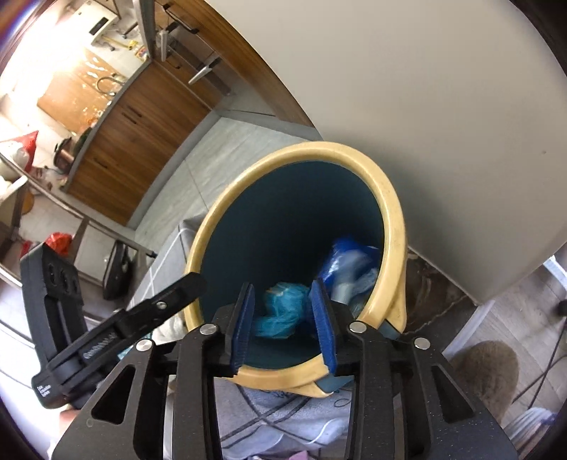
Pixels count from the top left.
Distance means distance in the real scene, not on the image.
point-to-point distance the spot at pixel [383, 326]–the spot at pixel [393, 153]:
15.2 centimetres
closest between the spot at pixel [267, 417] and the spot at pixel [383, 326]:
the spot at pixel [383, 326]
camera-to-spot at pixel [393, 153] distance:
17.7 centimetres
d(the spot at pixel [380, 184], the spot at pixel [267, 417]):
24.0 centimetres
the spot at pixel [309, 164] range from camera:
24.2 centimetres
